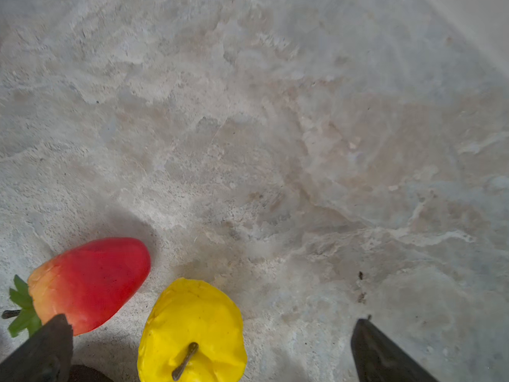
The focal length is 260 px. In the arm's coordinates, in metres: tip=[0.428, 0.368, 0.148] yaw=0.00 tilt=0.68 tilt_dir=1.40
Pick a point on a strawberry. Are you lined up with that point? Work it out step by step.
Strawberry: pixel (85, 283)
Going straight down, the gripper lands at: (201, 280)
Offset right in the picture: about -0.078 m
Offset up in the picture: about 0.001 m
Picture right, in the arm's axes = (cos(yaw), sin(yaw)) = (cos(0.00), sin(0.00)) = (1.000, 0.000)
Picture up, in the arm's axes = (-sin(yaw), cos(yaw)) = (0.000, 1.000)
Move = offset right * picture right + offset up * picture up = -0.078 * (1.000, 0.000) + 0.001 * (0.000, 1.000) = (-0.078, 0.001) m
New position = tip + move = (0.428, 0.368) + (-0.078, 0.001) = (0.350, 0.369) m
Length of the move = sqrt((-0.078)^2 + 0.001^2) = 0.078 m
Lined up (within 0.02 m)? 0.078 >= 0.02, so no
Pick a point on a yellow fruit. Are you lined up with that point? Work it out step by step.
Yellow fruit: pixel (195, 314)
Going straight down, the gripper lands at: (201, 280)
Offset right in the picture: about -0.005 m
Offset up in the picture: about -0.018 m
Picture right, in the arm's axes = (cos(yaw), sin(yaw)) = (cos(0.00), sin(0.00)) = (1.000, 0.000)
Picture up, in the arm's axes = (-sin(yaw), cos(yaw)) = (0.000, 1.000)
Move = offset right * picture right + offset up * picture up = -0.005 * (1.000, 0.000) + (-0.018) * (0.000, 1.000) = (-0.005, -0.018) m
New position = tip + move = (0.428, 0.368) + (-0.005, -0.018) = (0.423, 0.350) m
Length of the move = sqrt((-0.005)^2 + (-0.018)^2) = 0.019 m
Lined up (within 0.02 m)? 0.019 < 0.02, so yes
